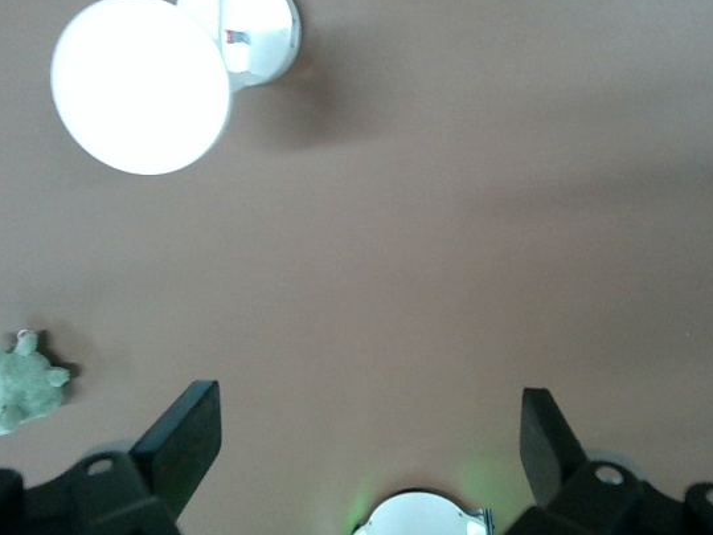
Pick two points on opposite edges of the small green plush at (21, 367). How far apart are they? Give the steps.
Physical size ≈ 10.4 cm
Edges: (14, 340), (34, 419)
Apparent size = √((34 − 14)² + (419 − 340)²) = 81 px
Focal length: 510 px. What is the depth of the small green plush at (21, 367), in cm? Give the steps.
Depth = focal length × physical size ÷ apparent size = 510 × 10.4 ÷ 81 = 65.5 cm
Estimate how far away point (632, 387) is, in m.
0.651
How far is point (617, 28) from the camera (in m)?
0.531
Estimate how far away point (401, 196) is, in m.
0.589
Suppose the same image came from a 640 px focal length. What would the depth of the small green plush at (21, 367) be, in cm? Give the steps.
Depth = focal length × physical size ÷ apparent size = 640 × 10.4 ÷ 81 = 82.2 cm
